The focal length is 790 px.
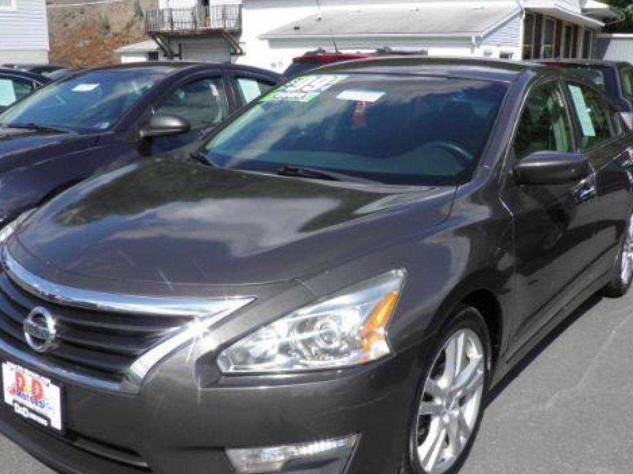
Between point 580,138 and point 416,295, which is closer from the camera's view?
point 416,295

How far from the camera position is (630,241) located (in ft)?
18.4

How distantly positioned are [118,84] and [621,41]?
124 feet

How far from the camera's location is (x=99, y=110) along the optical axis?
19.4 ft

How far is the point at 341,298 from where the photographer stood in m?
2.49

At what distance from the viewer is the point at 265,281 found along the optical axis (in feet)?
8.18

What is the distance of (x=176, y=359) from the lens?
2.35 metres

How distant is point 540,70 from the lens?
4287 millimetres

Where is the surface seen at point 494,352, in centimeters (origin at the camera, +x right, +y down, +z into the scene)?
(76, 49, 337)

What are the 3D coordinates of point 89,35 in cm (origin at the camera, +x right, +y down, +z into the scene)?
(-1595, -1421, 5641)

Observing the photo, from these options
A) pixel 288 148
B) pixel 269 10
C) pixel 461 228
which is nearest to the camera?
pixel 461 228

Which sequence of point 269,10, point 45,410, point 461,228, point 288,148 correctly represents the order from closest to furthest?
point 45,410 → point 461,228 → point 288,148 → point 269,10

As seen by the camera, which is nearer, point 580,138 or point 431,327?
point 431,327

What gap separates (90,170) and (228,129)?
1450 mm

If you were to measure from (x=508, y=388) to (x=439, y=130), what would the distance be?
4.51 feet

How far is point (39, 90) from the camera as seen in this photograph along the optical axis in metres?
6.55

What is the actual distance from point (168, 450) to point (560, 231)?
91.5 inches

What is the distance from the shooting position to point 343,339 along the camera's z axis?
2439 mm

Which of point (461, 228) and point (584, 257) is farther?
point (584, 257)

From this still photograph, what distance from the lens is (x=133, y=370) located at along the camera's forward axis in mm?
2383

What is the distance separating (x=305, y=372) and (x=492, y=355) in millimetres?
1274

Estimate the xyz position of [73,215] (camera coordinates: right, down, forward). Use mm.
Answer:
(-975, -87, 3189)

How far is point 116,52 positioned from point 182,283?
1851 inches
